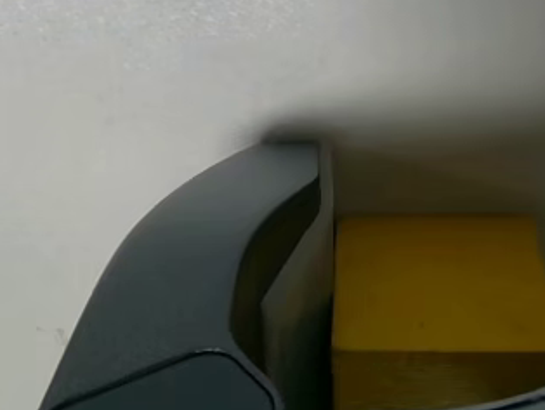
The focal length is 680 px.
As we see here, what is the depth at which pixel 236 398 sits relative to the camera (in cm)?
7.1

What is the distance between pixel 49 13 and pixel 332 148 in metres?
0.056

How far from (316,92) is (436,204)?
34 mm

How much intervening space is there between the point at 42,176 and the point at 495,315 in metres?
0.094

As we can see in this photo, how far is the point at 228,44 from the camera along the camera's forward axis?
0.122 m

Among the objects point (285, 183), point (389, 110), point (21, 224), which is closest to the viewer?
point (285, 183)

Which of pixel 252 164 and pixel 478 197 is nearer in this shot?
pixel 252 164

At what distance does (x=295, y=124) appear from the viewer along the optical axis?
130mm

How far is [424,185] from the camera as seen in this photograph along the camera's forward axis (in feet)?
0.441

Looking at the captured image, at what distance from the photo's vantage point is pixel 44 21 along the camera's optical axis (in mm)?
124

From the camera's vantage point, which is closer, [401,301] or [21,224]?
[401,301]

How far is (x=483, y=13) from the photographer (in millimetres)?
114

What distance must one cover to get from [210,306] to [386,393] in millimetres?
45

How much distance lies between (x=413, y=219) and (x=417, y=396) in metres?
0.038

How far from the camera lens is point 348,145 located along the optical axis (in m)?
0.131

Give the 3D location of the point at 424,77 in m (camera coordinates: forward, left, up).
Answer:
(0.122, -0.027, 0.023)

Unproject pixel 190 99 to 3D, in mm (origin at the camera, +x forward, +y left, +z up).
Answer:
(129, 15, 20)

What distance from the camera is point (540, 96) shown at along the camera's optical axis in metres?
0.121

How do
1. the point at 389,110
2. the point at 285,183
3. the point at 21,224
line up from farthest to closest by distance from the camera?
the point at 21,224, the point at 389,110, the point at 285,183

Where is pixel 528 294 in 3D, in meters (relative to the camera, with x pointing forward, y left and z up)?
(0.115, -0.045, -0.016)

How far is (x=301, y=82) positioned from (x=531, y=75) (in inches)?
1.63

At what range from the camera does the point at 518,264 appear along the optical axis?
0.400 ft
